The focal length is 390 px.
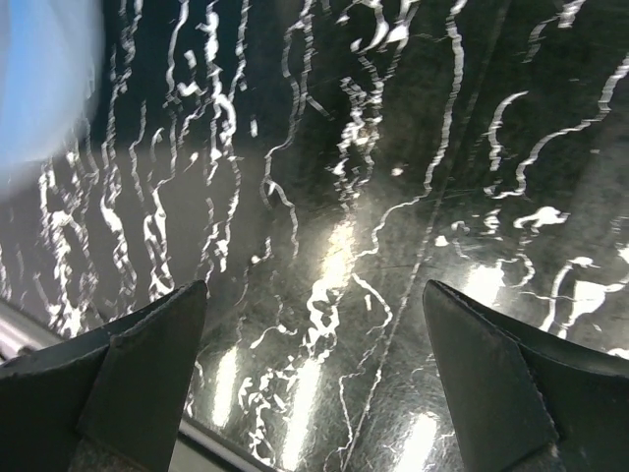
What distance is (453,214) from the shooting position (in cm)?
22.0

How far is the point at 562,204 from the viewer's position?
195mm

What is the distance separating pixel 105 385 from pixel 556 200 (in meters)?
0.209

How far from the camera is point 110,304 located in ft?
1.278

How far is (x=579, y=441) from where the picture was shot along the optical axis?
0.208 feet

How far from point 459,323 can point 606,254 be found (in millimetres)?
133

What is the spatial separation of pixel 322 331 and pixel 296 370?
47 millimetres

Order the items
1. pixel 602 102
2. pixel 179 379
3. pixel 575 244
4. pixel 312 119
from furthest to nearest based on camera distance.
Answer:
pixel 312 119
pixel 575 244
pixel 602 102
pixel 179 379

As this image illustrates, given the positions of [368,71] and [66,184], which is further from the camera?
[66,184]

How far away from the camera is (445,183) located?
0.217 m

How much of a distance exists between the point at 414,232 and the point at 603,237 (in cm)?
9.5

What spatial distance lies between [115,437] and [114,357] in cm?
1.8

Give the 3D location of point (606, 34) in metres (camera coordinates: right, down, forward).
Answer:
(0.129, -0.092, 0.170)

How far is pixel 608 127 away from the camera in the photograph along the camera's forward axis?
7.02 inches

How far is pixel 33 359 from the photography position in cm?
7.8

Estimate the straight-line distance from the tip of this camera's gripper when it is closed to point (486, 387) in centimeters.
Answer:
7.1

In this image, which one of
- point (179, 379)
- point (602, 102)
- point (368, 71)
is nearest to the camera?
point (179, 379)

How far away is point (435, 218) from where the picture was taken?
0.225 metres

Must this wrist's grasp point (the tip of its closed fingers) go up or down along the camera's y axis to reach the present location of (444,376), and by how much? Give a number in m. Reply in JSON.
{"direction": "down", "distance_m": 0.026}

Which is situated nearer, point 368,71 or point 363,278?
point 368,71

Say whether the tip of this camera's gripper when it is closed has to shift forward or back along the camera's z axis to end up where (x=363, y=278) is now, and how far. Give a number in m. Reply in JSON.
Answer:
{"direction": "forward", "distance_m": 0.107}

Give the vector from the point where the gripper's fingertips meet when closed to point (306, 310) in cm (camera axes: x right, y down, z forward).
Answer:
(-0.7, 3.2, 13.5)

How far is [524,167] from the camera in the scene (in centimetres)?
19.8

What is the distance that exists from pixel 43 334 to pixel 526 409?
544 millimetres

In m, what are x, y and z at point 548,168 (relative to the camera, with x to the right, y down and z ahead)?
(0.117, -0.036, 0.193)

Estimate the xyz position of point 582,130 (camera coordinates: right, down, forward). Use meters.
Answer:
(0.127, -0.053, 0.183)
